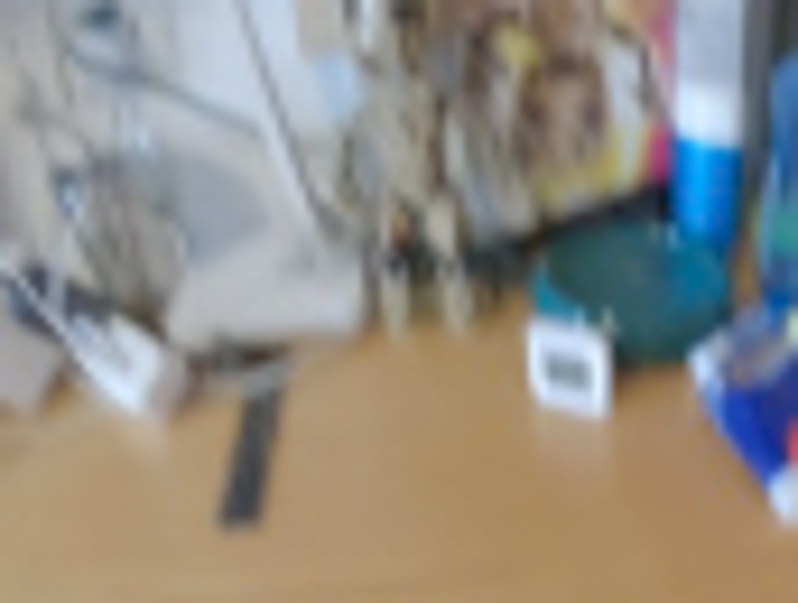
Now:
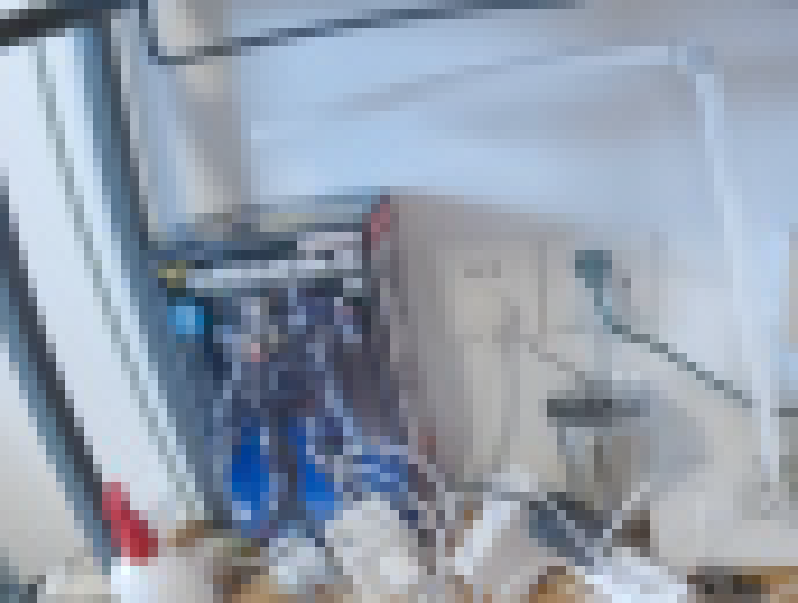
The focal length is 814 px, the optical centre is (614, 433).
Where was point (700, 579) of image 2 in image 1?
[201, 353]
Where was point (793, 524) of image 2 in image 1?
[332, 278]
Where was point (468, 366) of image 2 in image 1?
[5, 158]
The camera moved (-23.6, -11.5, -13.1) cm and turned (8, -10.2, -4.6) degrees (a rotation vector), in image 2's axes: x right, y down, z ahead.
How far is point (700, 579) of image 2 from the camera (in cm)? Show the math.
Match in image 1: (201, 353)
Lens distortion: too large to triangulate
Depth ≈ 64.0 cm
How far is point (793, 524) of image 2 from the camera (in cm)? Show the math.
Match in image 1: (332, 278)
Lens distortion: too large to triangulate
Depth ≈ 67.5 cm
